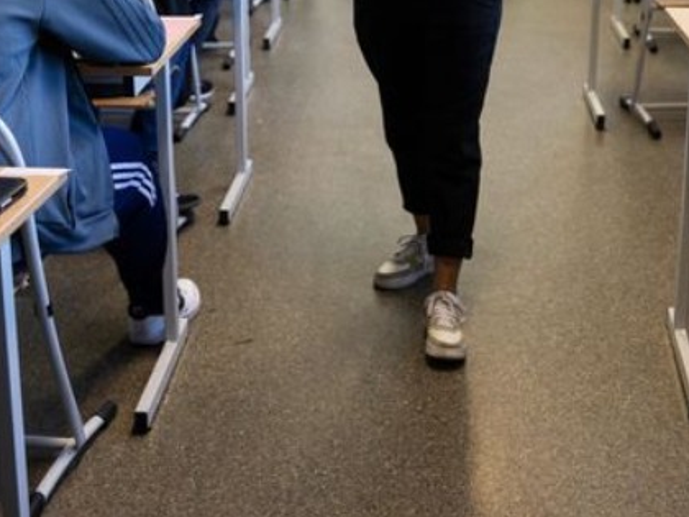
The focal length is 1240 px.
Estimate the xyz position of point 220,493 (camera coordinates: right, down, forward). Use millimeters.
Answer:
(-220, 414, 2222)

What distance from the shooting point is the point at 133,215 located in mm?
2461

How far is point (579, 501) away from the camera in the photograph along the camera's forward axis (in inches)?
86.5

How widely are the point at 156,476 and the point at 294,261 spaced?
3.36ft

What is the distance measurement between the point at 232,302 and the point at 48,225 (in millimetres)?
950

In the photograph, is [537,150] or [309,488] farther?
[537,150]

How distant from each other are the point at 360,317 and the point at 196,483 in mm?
752

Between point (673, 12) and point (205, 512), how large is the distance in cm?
144

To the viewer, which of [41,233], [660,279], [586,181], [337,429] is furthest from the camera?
[586,181]

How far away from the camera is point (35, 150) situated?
6.73ft

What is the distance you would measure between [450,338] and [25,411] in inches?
34.9

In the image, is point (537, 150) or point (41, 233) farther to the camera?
point (537, 150)

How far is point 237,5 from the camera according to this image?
11.6 feet

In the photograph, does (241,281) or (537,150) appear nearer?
(241,281)

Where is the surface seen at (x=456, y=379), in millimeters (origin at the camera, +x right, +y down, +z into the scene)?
(233, 251, 2608)

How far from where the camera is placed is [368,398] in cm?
254

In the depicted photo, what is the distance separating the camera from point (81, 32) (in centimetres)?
206

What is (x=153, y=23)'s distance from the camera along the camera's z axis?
2.23 meters

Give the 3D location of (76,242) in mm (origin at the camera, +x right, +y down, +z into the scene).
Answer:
(-456, -28, 2102)

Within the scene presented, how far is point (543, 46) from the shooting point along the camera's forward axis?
5382 mm

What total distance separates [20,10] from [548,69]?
3348 mm

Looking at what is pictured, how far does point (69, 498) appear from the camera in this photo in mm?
2207

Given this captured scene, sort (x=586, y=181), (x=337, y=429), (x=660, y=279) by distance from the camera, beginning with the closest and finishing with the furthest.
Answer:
(x=337, y=429), (x=660, y=279), (x=586, y=181)
